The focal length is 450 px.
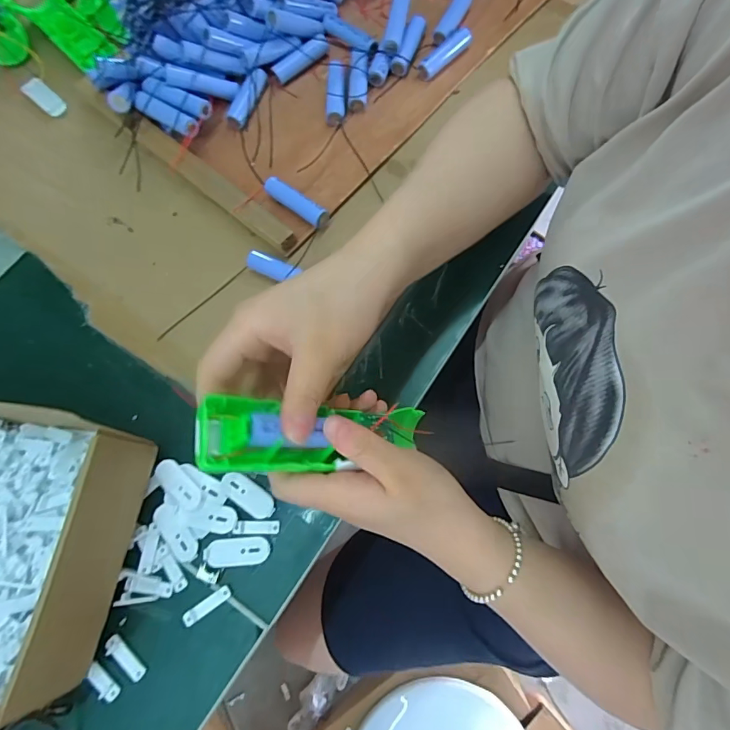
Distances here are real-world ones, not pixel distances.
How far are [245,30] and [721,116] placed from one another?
45.1 centimetres

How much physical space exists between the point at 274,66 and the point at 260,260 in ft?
0.723

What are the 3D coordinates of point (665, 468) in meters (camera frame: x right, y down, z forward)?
(0.155, 0.053, 0.214)

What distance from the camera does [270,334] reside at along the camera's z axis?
0.854ft

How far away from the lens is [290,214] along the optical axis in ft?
1.420

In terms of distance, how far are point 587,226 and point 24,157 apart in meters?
0.558

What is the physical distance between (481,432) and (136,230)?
0.393 meters

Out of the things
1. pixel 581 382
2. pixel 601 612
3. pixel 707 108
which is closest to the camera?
pixel 707 108

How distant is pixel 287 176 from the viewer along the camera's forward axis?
1.464 feet

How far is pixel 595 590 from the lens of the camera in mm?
296

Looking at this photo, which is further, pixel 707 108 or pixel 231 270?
pixel 231 270

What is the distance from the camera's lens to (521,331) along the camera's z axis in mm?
423

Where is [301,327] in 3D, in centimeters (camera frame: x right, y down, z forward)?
(-3.4, -2.2, 26.0)

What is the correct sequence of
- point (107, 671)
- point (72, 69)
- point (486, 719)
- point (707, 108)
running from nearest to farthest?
point (707, 108) → point (107, 671) → point (72, 69) → point (486, 719)

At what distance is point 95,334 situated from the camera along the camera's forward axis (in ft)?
1.422

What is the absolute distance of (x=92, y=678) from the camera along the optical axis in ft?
1.157

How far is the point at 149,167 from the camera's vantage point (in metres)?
0.472

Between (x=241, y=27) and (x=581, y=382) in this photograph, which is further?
(x=241, y=27)

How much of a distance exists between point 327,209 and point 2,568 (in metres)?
0.376

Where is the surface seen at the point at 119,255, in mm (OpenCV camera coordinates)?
(-229, -106, 451)

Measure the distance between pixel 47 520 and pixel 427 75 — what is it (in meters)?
0.514

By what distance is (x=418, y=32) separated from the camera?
457 mm

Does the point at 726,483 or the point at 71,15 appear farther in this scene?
the point at 71,15
